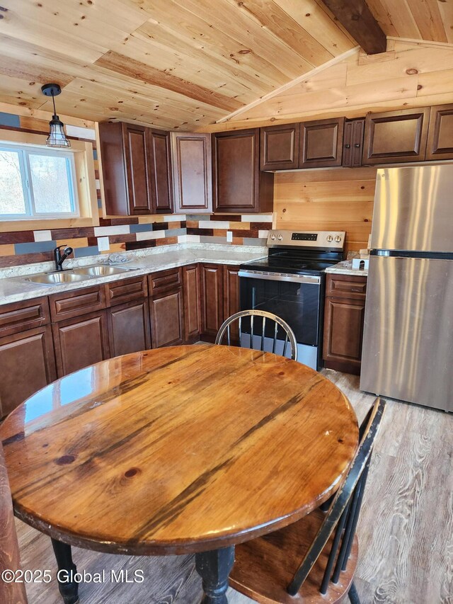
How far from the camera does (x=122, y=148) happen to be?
332 cm

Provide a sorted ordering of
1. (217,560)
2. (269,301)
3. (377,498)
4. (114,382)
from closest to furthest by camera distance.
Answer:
(217,560) → (114,382) → (377,498) → (269,301)

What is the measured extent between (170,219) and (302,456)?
362cm

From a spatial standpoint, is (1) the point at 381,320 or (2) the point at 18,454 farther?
(1) the point at 381,320

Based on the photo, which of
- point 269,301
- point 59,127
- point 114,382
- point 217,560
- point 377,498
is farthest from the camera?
point 269,301

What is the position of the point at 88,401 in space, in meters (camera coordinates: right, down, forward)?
(-0.46, 0.33, 1.35)

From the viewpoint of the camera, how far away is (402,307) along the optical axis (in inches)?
108

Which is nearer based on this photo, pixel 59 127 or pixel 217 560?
pixel 217 560

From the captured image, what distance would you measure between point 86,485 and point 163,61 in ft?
8.94

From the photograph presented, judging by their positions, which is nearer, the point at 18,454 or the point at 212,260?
the point at 18,454

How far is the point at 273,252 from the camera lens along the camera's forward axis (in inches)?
157

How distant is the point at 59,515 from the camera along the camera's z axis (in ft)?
2.81

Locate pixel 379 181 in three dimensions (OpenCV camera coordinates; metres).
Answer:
(1.02, -0.80, 2.68)

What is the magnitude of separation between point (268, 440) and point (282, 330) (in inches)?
90.9

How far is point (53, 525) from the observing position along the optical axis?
84cm

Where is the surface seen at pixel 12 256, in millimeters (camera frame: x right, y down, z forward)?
(-1548, -327, 2904)

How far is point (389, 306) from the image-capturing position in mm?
2801

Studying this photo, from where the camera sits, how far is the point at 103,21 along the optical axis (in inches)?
85.9

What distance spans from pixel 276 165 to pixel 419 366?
2.04 m

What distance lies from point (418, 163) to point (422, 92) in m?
0.53

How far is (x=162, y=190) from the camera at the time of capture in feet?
12.4

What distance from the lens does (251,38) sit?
2.72 metres

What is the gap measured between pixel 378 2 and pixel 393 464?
2.76 meters
